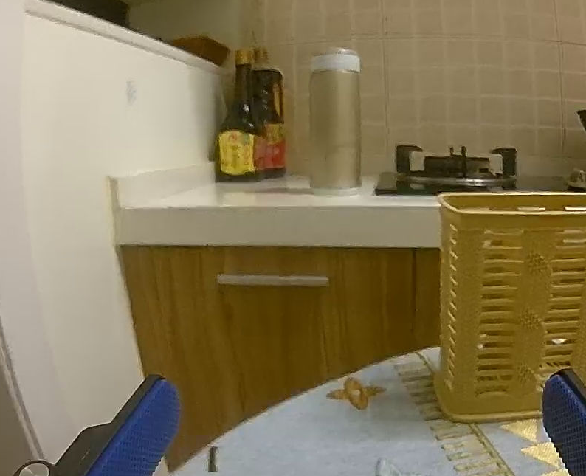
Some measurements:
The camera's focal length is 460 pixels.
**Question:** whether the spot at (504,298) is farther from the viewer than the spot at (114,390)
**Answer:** No

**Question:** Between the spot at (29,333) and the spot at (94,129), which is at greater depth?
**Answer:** The spot at (94,129)

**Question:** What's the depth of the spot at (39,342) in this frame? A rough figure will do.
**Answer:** 17in

